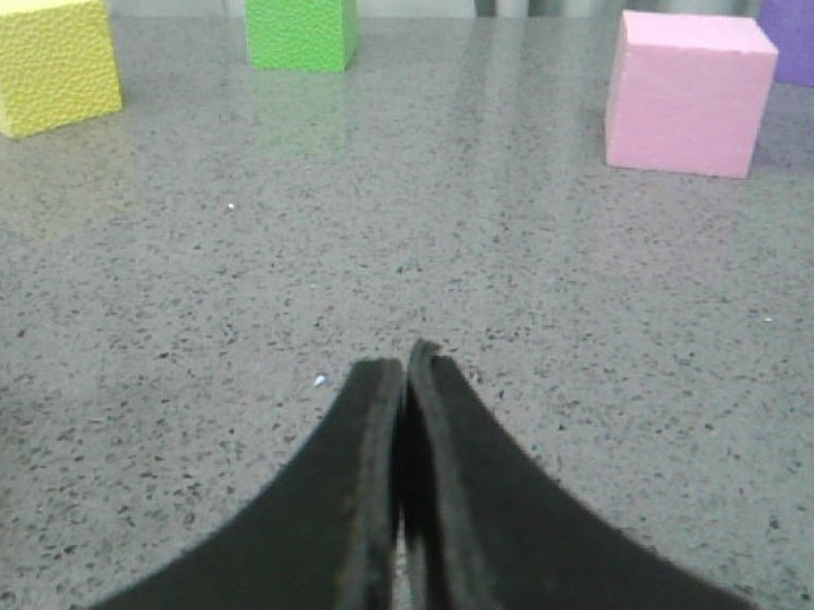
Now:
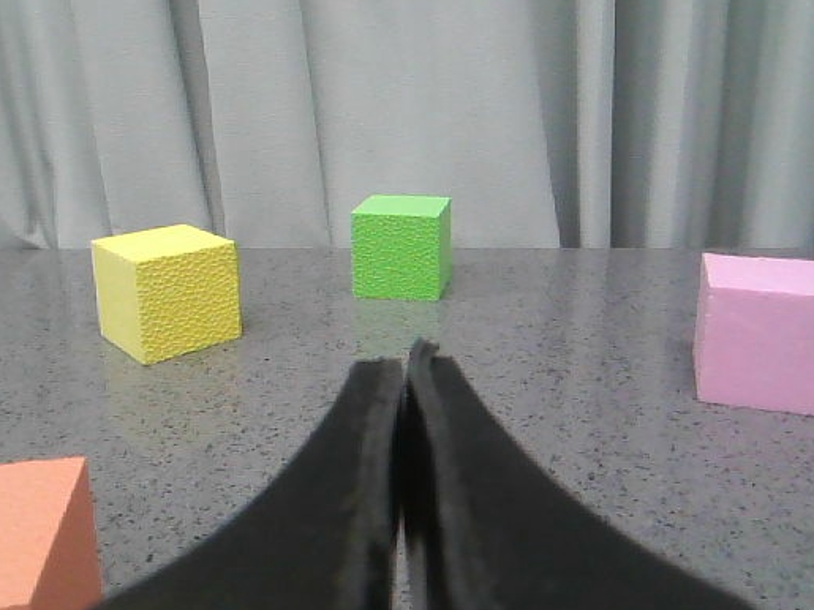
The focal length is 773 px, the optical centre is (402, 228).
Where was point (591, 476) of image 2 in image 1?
[496, 239]
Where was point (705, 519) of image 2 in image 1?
[607, 275]
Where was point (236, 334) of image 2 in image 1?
[116, 106]
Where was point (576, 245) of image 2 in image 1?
[491, 14]
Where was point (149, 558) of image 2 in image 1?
[21, 333]
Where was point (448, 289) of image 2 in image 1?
[354, 60]
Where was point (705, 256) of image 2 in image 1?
[626, 14]
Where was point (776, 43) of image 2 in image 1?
out of view
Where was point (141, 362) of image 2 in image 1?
[8, 135]
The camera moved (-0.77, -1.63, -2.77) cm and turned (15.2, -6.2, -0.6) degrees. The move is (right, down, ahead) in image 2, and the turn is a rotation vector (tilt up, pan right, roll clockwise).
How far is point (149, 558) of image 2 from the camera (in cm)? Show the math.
In image 1: (21, 333)
Lens distortion: small
Without the rotation = (21, 333) rotated by (-15.2, 6.2, 0.6) degrees = (95, 541)
Parallax in x = 95 − 149 = -54 px
Pixels from centre = 95 − 402 = -307 px
Depth = (focal length × move right − pixels from centre × move ahead) / parallax = (773 × (-0.77) − (-307) × (-2.77)) / (-54) = (-595.21 − 850.39) / (-54) = -1445.6 / (-54) = 26.8 cm
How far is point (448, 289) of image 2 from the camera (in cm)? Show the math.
In image 1: (354, 60)
Lens distortion: small
Without the rotation = (354, 60) rotated by (-15.2, 6.2, 0.6) degrees = (439, 268)
Parallax in y = 268 − 289 = -21 px
Pixels from centre = 268 − 228 = 40 px
Depth = (focal length × move down − pixels from centre × move ahead) / parallax = (773 × (-1.63) − 40 × (-2.77)) / (-21) = (-1259.99 − (-110.8)) / (-21) = -1149.19 / (-21) = 54.7 cm
